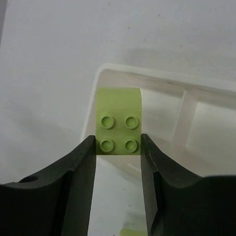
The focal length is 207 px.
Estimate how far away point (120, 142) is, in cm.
13.9
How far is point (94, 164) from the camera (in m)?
0.131
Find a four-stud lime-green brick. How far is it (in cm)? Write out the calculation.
Position in the image: (118, 122)
Edge pixels: (118, 87), (118, 155)
Size in pixels = 155 − 87 = 68 px
Physical size ≈ 4.6 cm
Depth = focal length × physical size ÷ size in pixels = 207 × 4.6 ÷ 68 = 14.0 cm
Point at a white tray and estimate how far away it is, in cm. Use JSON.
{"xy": [193, 85], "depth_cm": 15.4}
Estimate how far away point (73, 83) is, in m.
0.333
